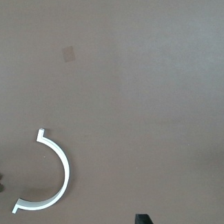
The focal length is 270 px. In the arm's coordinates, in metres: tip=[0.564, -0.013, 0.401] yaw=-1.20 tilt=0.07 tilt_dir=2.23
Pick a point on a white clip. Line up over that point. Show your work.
White clip: pixel (66, 172)
Going straight down, the gripper lands at: (83, 129)
Offset right in the picture ≈ -0.037 m
Offset up in the picture ≈ -0.092 m
Picture right, in the arm's axes = (cos(yaw), sin(yaw)) = (cos(-1.20), sin(-1.20)) = (0.362, -0.932)
Picture up, in the arm's axes = (-sin(yaw), cos(yaw)) = (0.932, 0.362)
Move = offset right × picture right + offset up × picture up = -0.037 × (0.362, -0.932) + (-0.092) × (0.932, 0.362) = (-0.099, 0.001) m
Target = tip + move = (0.564, -0.013) + (-0.099, 0.001) = (0.465, -0.012) m
Length of the move = √((-0.099)² + 0.001²) = 0.099 m
Lined up before moving (within 0.02 m)? 0.099 ≥ 0.02, so no
